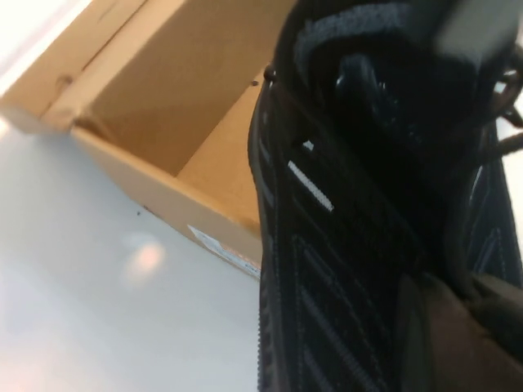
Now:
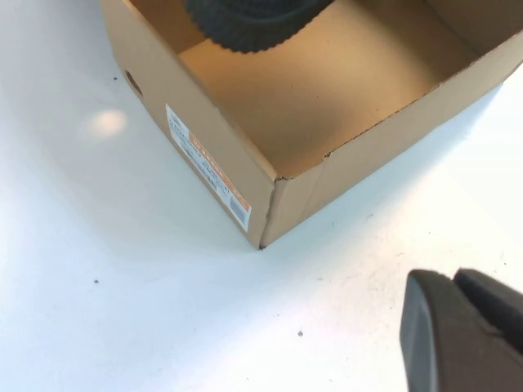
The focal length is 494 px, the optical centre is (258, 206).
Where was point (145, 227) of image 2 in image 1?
[217, 347]
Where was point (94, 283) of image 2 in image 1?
out of view
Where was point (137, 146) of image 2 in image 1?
[181, 267]
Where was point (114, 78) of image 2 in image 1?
[138, 213]
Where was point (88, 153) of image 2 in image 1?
[139, 293]
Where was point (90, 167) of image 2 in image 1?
[145, 306]
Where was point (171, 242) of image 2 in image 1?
[248, 354]
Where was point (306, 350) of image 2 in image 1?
out of view
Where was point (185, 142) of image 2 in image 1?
[220, 249]
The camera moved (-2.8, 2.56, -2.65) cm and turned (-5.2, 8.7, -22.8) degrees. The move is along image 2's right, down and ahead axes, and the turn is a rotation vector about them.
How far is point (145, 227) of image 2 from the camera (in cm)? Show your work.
Same point in image 1: (217, 347)
Lens distortion: small
Corrected for the turn = (217, 347) rotated by (5.2, -8.7, 22.8) degrees = (99, 262)
Shift in x = 99 - 145 = -46 px
Pixels from centre = 99 - 258 = -159 px
Depth = (focal length * move right - pixels from centre * move ahead) / shift = (494 * (-2.8) - (-159) * (-2.65)) / (-46) = (-1383.2 - 421.35) / (-46) = -1804.55 / (-46) = 39.2 cm
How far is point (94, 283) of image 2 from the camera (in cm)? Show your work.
Same point in image 1: out of view, so can't triangulate
Depth by eye: about 37.4 cm
